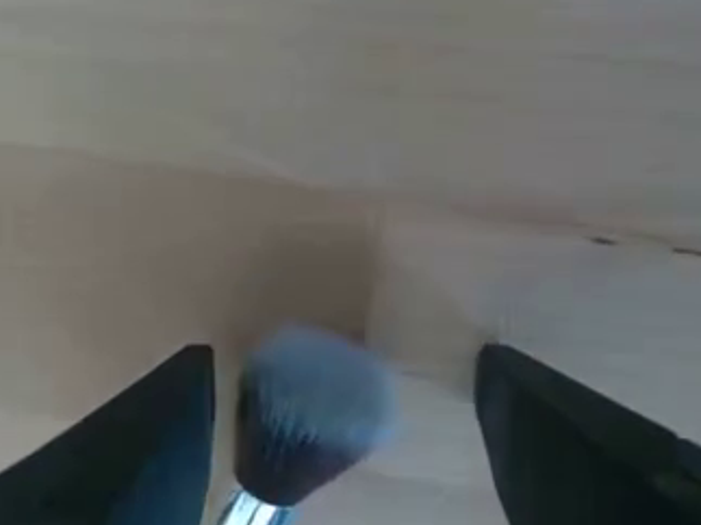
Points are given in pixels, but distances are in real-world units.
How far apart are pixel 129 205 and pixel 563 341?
6.7cm

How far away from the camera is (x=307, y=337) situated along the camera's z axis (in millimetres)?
107

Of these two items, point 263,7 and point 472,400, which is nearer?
point 263,7

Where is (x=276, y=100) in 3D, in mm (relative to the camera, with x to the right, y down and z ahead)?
(-10, -22, 95)

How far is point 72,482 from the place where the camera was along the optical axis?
0.059 metres

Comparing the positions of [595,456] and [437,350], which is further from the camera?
[437,350]

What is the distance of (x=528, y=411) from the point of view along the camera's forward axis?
8.8 cm

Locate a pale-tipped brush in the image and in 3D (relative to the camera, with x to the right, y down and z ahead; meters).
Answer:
[291, 434], at (-0.009, 0.026, 0.107)

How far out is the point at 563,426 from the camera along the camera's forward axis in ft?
0.262

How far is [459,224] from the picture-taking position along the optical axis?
0.331 ft

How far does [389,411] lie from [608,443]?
4.4 cm

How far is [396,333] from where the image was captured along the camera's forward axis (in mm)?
108

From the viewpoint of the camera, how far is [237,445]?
112 mm

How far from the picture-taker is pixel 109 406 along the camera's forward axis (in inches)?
2.97

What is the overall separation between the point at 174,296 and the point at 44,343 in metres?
0.025

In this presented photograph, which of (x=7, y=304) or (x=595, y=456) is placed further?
(x=7, y=304)

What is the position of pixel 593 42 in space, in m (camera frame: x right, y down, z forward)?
(0.030, -0.028, 0.091)

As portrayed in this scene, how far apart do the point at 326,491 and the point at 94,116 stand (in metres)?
0.071
